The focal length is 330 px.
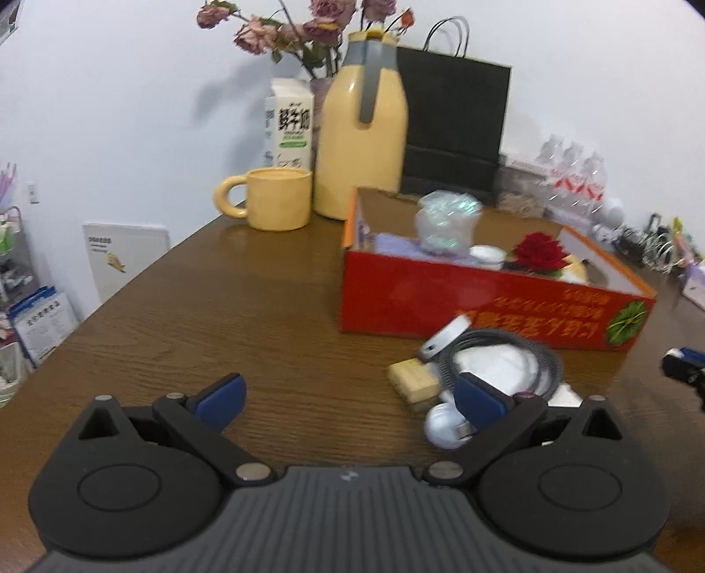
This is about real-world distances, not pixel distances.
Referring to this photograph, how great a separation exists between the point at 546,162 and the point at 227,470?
80.1 centimetres

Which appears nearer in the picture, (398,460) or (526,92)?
(398,460)

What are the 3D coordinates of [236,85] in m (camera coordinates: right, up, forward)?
(-0.274, 0.503, 0.642)

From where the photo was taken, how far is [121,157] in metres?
0.75

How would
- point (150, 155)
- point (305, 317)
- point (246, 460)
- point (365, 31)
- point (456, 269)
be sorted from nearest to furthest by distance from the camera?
point (246, 460) < point (456, 269) < point (305, 317) < point (365, 31) < point (150, 155)

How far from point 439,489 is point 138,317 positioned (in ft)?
0.93

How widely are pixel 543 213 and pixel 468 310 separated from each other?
52.1cm

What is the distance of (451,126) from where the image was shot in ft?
1.78

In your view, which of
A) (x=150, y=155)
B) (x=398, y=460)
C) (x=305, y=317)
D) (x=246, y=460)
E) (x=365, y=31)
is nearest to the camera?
(x=246, y=460)

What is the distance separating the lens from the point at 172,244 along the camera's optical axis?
0.88 meters

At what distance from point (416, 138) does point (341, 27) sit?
0.842ft

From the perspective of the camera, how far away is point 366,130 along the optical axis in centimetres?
43.5

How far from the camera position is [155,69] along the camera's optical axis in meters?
0.62

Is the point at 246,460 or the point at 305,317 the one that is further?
the point at 305,317

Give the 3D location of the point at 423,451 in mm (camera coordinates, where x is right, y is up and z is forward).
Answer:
(42, -90, 171)

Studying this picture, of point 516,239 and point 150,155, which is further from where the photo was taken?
point 150,155

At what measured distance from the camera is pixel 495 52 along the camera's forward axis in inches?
20.88

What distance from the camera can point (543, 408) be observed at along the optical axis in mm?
82

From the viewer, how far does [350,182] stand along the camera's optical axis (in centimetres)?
47.8

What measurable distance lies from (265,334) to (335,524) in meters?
0.22

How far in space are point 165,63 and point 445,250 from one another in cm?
88.3

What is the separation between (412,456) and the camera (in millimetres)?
168

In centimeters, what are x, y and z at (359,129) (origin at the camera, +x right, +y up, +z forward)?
(1.3, 23.9, 43.4)
